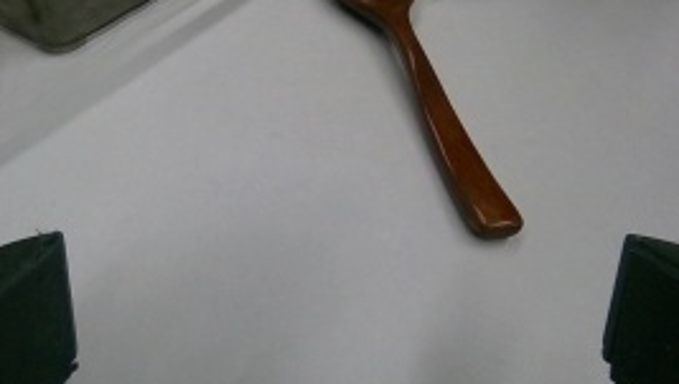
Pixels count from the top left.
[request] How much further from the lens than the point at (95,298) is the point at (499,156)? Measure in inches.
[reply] It's 2.4 inches deeper.
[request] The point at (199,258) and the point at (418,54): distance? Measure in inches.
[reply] It comes to 4.7 inches.
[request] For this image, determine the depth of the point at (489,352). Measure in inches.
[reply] Its depth is about 5.8 inches.
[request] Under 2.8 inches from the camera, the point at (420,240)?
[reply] Nope.
